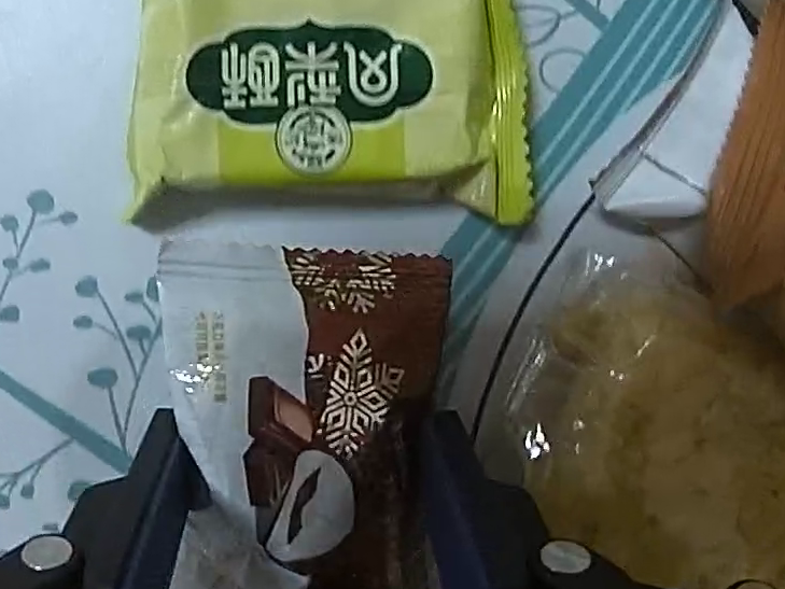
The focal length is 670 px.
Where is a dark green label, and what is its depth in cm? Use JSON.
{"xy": [249, 76], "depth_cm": 10.5}
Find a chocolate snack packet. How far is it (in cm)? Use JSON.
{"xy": [303, 359], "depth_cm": 10.1}
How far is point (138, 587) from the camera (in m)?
0.074
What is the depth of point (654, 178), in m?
0.111
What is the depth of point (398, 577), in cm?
10.5
